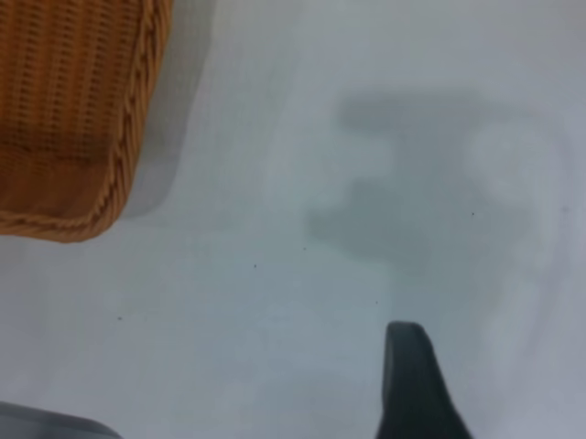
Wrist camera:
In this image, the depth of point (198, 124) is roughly 39.9 cm.
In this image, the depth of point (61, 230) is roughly 31.8 cm.
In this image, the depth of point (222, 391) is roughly 42.8 cm.
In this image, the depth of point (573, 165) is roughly 39.6 cm.
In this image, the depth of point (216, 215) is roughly 40.8 cm.
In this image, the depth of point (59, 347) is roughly 42.7 cm.
